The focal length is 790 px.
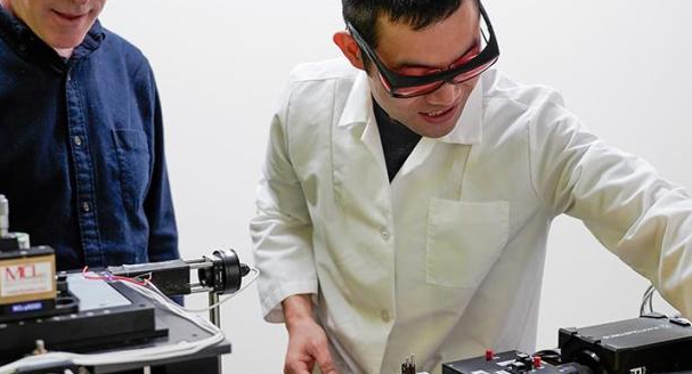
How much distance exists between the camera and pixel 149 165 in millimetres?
1568

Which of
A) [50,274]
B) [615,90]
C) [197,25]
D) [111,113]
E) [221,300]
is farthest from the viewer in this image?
[615,90]

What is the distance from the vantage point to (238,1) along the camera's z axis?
2469mm

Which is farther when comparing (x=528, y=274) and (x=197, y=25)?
(x=197, y=25)

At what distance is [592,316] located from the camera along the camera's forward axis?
3.20 meters

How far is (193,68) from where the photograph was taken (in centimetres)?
245

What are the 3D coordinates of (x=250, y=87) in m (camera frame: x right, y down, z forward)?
(-0.31, -0.32, 2.53)

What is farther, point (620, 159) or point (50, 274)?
point (620, 159)

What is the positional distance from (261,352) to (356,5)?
5.23 ft

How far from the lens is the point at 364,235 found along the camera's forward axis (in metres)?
1.48

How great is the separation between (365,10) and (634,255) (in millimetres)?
593

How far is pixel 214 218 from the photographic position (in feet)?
8.29

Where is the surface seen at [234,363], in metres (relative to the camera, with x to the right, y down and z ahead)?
(-0.37, 0.58, 2.59)

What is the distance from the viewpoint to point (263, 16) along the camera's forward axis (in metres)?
2.52

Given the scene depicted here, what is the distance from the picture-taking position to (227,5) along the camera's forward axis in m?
2.45

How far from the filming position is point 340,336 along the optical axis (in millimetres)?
1528

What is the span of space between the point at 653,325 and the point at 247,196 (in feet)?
5.07

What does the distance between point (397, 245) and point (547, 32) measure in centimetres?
174

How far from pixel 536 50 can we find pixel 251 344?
4.87 ft

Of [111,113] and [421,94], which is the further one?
[111,113]

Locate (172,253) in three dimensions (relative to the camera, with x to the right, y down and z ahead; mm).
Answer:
(-367, 141, 1664)

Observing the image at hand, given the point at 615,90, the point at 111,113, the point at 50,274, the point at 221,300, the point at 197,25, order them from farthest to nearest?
1. the point at 615,90
2. the point at 197,25
3. the point at 111,113
4. the point at 221,300
5. the point at 50,274

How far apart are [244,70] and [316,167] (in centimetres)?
107
